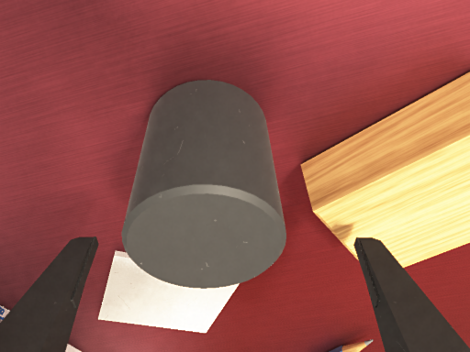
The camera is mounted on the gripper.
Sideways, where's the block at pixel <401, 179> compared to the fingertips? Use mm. Just about 57 mm right.
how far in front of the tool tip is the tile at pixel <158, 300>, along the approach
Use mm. 39 mm from the fingertips.
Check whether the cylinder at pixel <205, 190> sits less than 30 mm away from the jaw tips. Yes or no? no
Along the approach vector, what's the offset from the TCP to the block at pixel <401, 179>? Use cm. Around 1.0 cm forward.
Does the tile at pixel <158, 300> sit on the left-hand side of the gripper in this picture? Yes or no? yes
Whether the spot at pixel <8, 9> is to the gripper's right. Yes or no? no
